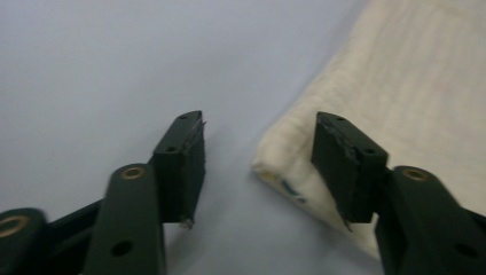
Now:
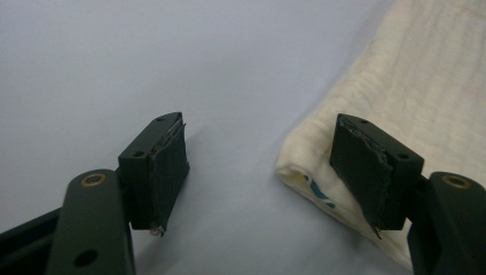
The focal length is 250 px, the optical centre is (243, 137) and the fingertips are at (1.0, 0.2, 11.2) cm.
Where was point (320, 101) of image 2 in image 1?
[297, 99]
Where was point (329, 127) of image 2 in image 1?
[305, 124]
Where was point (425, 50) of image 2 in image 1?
[401, 46]
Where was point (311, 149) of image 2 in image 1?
[286, 146]
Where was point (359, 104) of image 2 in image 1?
[333, 101]
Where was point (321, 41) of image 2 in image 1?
[301, 39]
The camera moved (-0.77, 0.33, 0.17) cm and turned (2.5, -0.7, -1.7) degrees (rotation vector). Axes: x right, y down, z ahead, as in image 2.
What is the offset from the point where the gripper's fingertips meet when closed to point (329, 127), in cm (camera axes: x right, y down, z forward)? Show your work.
In image 1: (305, 124)
Lens distortion: small
With the camera's turn undone = (305, 124) rotated by (-2.5, 0.7, 1.7) degrees = (308, 137)
Shift in x = 308 - 329 = -21 px
Pixels from centre = 308 - 243 = 65 px
Depth = (focal length * move right - pixels from centre * move ahead) / shift = (250 * (-0.77) - 65 * 0.17) / (-21) = (-192.5 - 11.05) / (-21) = -203.55 / (-21) = 9.7 cm
Right of the camera = (x - centre x) * depth / focal length = (329 - 243) * 9.7 / 250 = 3.3 cm
Down from the camera = (y - centre y) * depth / focal length = (127 - 137) * 9.7 / 250 = -0.4 cm
Offset = (right, down, depth) - fingertips = (3.3, -0.4, 9.7) - (1.0, 0.2, 11.2) = (2.3, -0.6, -1.5) cm
Is that point where the fingertips would close? maybe
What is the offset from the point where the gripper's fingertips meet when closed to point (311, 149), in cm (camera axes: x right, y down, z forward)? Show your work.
In image 1: (286, 146)
Lens distortion: small
With the camera's turn undone = (286, 146) rotated by (-2.5, 0.7, 1.7) degrees = (289, 158)
Shift in x = 289 - 311 = -22 px
Pixels from centre = 289 - 243 = 46 px
Depth = (focal length * move right - pixels from centre * move ahead) / shift = (250 * (-0.77) - 46 * 0.17) / (-22) = (-192.5 - 7.82) / (-22) = -200.32 / (-22) = 9.1 cm
Right of the camera = (x - centre x) * depth / focal length = (311 - 243) * 9.1 / 250 = 2.5 cm
Down from the camera = (y - centre y) * depth / focal length = (149 - 137) * 9.1 / 250 = 0.4 cm
Offset = (right, down, depth) - fingertips = (2.5, 0.4, 9.1) - (1.0, 0.2, 11.2) = (1.5, 0.2, -2.1) cm
Is that point where the fingertips would close? yes
